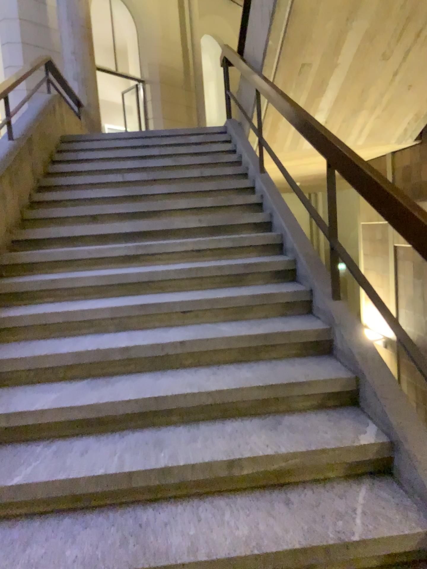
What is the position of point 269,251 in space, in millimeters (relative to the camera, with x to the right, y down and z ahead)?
(390, -187, 3287)

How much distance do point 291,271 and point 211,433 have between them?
4.77 feet

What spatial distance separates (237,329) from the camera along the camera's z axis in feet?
8.18

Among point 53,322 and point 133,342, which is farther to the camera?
point 53,322

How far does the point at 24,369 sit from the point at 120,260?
111 cm

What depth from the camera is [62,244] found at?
11.1 ft

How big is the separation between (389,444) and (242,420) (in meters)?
0.60

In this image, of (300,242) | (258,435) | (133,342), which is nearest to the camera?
(258,435)

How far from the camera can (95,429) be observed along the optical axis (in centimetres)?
208

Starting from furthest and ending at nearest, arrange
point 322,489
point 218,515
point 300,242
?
point 300,242 → point 322,489 → point 218,515

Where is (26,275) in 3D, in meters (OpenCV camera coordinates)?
(-1.18, -0.02, 3.03)

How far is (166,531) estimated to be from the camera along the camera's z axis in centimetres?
161

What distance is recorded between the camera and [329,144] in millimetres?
2373

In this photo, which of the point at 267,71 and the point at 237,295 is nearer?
the point at 237,295

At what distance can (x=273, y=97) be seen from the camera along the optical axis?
3094 millimetres

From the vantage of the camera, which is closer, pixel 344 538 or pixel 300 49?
pixel 344 538

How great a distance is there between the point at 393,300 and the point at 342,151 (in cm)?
76

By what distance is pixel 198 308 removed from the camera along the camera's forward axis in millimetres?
2758

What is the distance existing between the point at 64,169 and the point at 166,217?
1.55 meters

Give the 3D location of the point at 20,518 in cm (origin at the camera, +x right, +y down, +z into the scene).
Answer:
(-71, 88, 176)

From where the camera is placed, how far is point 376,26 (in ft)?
14.0

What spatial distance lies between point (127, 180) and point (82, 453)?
299 cm

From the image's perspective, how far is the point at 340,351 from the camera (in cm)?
238
